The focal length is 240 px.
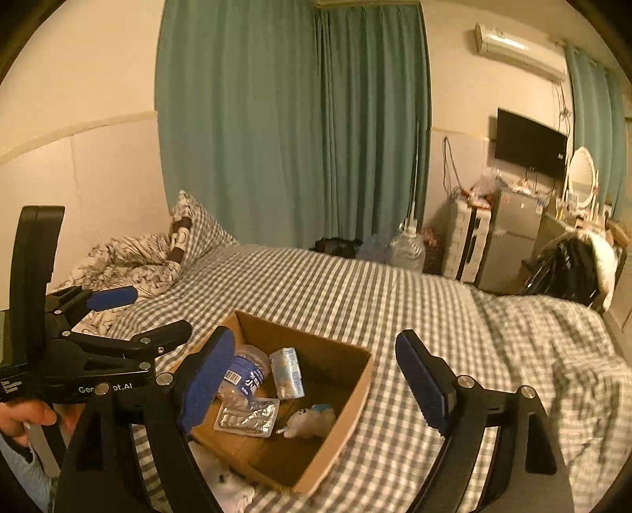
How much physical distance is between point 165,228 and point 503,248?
200.0cm

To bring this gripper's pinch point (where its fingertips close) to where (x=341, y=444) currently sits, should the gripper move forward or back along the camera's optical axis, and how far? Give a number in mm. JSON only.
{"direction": "forward", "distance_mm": 93}

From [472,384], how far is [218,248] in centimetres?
82.9

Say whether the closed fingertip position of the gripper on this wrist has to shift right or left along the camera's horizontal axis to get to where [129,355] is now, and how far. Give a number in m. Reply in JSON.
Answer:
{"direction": "left", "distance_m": 0.111}

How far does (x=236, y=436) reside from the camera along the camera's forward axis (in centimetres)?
26.8

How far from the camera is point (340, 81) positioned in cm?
170.5

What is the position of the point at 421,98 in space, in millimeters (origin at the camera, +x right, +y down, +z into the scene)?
(874, -1372, 1525)

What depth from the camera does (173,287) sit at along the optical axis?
55.0cm

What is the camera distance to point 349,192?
2.157 meters

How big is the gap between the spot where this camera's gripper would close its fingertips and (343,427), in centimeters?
15.6

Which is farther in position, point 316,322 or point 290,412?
point 316,322

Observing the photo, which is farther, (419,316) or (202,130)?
(202,130)

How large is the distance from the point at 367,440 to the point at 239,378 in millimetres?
193

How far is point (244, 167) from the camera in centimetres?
117.5

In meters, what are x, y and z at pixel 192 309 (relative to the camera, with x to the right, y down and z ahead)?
(-0.274, 0.101, 0.490)

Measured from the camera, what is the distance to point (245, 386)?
29.6 centimetres

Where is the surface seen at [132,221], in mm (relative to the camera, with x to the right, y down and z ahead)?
(-600, -141, 625)

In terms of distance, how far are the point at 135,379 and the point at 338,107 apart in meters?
2.280

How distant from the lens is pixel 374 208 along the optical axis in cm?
215.7

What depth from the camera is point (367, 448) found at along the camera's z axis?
24.3 centimetres

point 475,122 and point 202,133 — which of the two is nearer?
point 202,133

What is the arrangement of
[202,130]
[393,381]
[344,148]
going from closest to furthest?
[393,381] → [202,130] → [344,148]

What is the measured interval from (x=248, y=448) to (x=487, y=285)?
1898 millimetres

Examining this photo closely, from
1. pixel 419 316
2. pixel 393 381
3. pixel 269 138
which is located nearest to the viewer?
pixel 393 381

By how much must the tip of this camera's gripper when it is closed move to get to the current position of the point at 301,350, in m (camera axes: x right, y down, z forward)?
(-0.020, 0.082, 0.191)

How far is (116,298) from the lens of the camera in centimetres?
17.4

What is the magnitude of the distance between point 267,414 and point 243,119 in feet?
4.154
